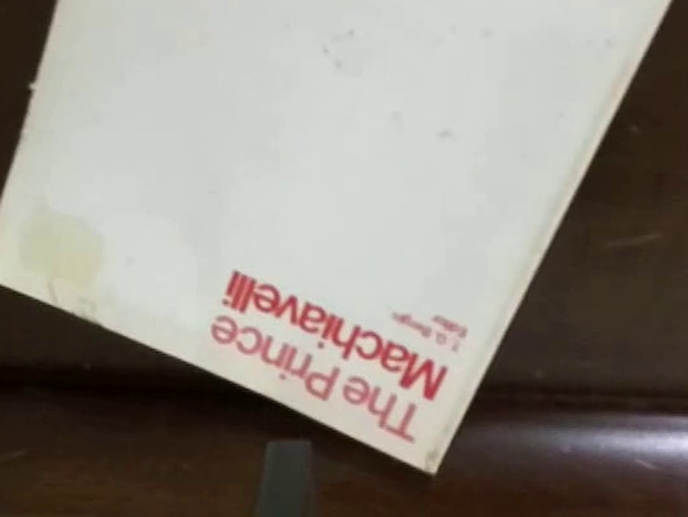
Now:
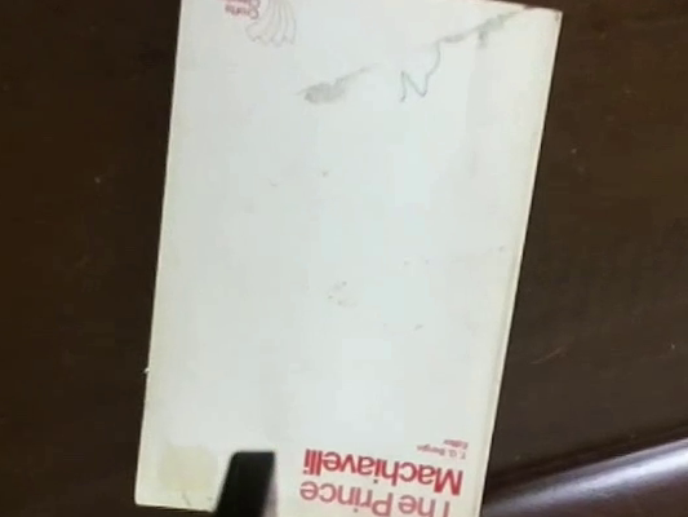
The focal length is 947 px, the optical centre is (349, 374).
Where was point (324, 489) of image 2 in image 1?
[246, 334]
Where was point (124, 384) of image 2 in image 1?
[8, 103]
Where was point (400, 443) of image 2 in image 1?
[370, 302]
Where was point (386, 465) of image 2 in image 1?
[341, 327]
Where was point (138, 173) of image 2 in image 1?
out of view
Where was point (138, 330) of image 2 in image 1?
[42, 26]
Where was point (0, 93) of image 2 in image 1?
out of view
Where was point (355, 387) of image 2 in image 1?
[326, 198]
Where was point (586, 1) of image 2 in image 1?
out of view
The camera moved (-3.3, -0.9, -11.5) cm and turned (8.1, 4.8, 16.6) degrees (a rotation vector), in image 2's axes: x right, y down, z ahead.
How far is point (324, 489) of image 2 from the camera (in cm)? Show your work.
Match in image 1: (246, 334)
Lens distortion: small
Corrected for the turn = (246, 334) rotated by (-8.1, -4.8, -16.6) degrees = (177, 510)
Disparity in x = 177 - 324 = -147 px
Pixels from centre = 177 - 349 = -172 px
Depth = (focal length * move right - pixels from centre * move ahead) / disparity = (947 * (-3.3) - (-172) * (-11.5)) / (-147) = (-3125.1 - 1978) / (-147) = -5103.1 / (-147) = 34.7 cm
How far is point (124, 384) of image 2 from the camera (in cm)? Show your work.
Match in image 1: (8, 103)
Lens distortion: small
Corrected for the turn = (8, 103) rotated by (-8.1, -4.8, -16.6) degrees = (-121, 354)
Disparity in x = -121 - 124 = -245 px
Pixels from centre = -121 - 349 = -470 px
Depth = (focal length * move right - pixels from centre * move ahead) / disparity = (947 * (-3.3) - (-470) * (-11.5)) / (-245) = (-3125.1 - 5405) / (-245) = -8530.1 / (-245) = 34.8 cm
